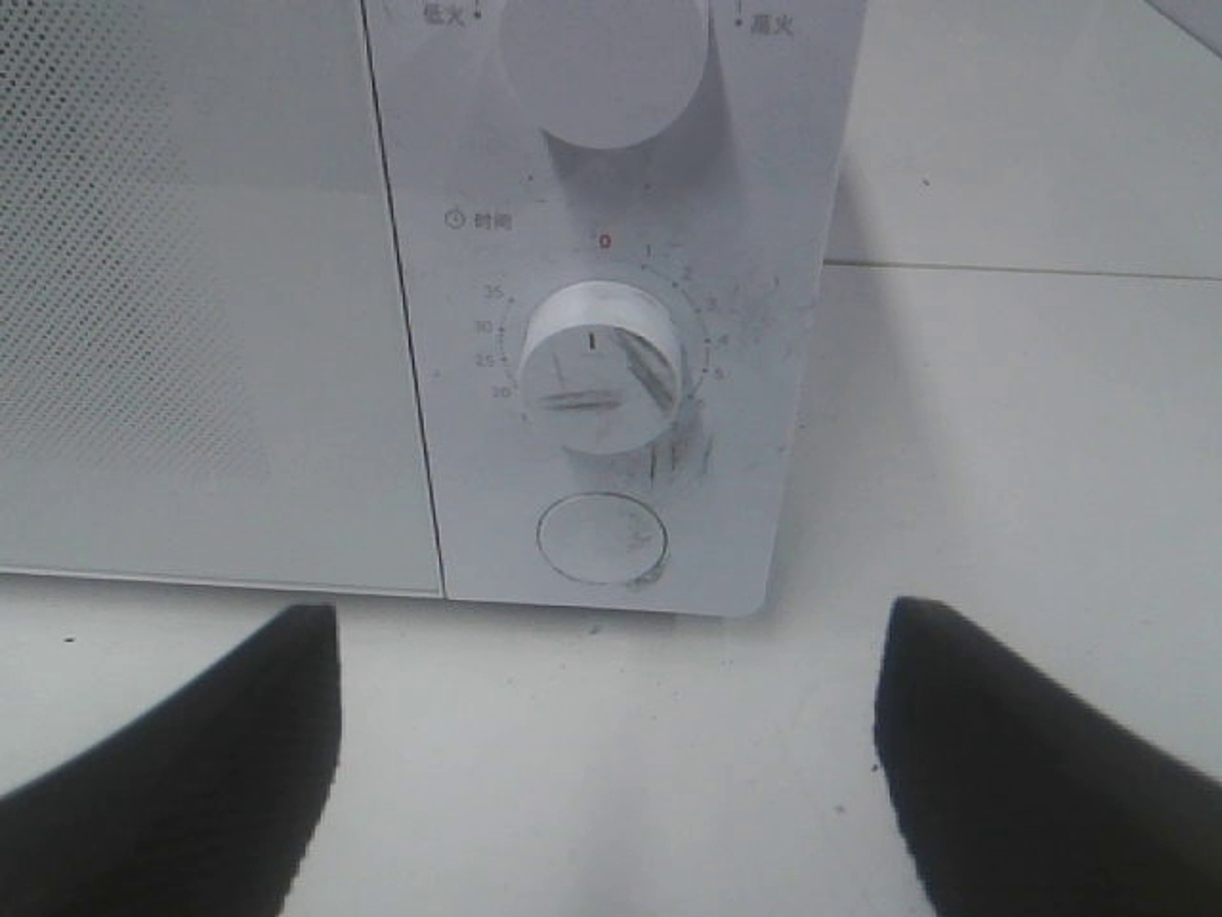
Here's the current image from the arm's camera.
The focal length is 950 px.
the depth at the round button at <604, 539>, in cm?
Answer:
26.2 centimeters
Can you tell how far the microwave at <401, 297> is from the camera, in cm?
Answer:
21.9 centimeters
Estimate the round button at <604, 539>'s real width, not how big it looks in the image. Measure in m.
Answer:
0.035 meters
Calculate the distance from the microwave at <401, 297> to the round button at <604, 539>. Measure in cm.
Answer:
8.8 centimeters
